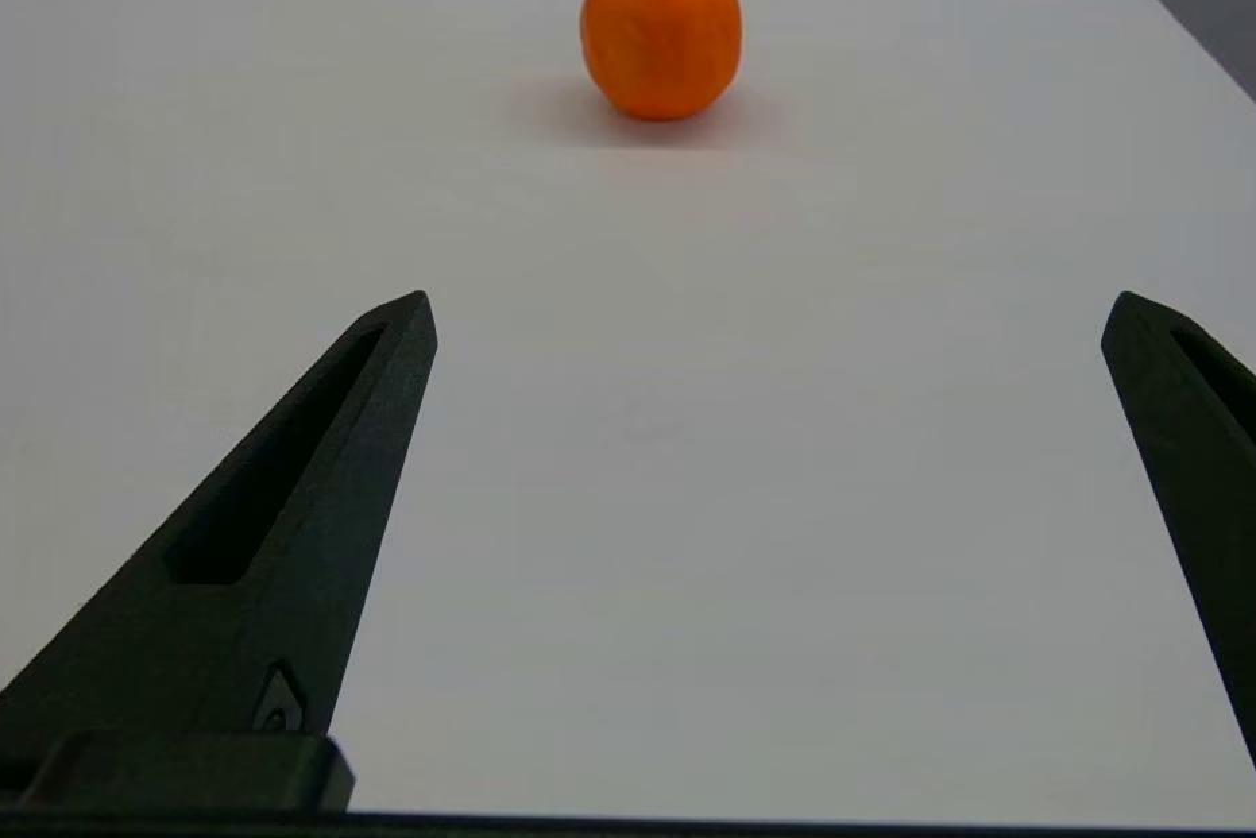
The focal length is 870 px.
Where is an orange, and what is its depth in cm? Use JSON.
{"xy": [660, 33], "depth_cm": 36.6}
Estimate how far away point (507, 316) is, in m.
0.310
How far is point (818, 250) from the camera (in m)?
0.344
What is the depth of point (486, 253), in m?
0.339
